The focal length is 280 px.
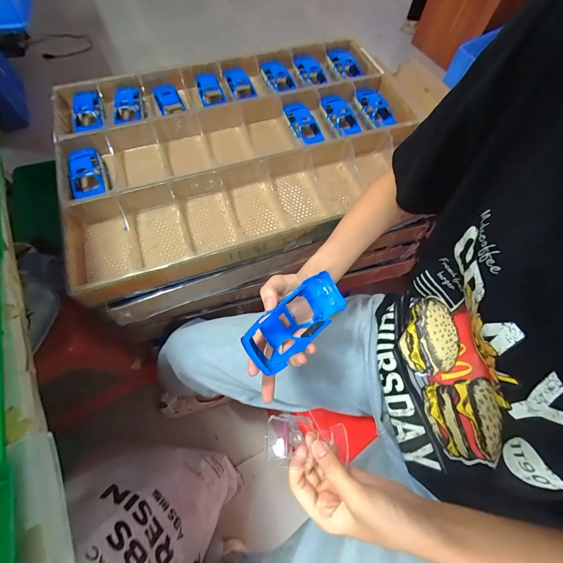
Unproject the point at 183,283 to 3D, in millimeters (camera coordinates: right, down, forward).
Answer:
(-151, 3, 429)

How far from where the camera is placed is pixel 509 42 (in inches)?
8.14

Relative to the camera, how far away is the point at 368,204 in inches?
15.62

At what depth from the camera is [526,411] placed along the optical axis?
23.0cm

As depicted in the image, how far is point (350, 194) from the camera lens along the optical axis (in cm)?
51.7

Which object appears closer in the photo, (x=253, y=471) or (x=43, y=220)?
(x=253, y=471)

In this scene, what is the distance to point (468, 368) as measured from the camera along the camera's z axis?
1.043ft

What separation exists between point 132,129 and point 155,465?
0.699m

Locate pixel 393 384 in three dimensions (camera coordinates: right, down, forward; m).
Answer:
(0.154, 0.141, 0.382)

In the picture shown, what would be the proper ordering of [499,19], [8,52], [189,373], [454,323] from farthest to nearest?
[499,19] > [8,52] > [189,373] > [454,323]

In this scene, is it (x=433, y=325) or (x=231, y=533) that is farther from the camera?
(x=231, y=533)

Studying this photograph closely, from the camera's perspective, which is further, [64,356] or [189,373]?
[64,356]

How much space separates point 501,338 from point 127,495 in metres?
0.648

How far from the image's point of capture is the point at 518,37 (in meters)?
0.200

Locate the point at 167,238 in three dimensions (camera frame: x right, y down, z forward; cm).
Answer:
(-18.6, -7.0, 45.4)

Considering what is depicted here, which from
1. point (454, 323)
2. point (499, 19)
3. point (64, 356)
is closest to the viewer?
point (454, 323)

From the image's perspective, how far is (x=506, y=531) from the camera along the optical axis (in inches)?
9.12

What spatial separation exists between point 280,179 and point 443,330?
1.189 ft

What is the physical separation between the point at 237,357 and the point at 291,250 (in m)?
0.197

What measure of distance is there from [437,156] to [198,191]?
1.184ft

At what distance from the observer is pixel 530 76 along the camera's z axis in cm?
19.7

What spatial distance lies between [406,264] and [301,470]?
1.728 feet

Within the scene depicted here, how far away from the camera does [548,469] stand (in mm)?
218
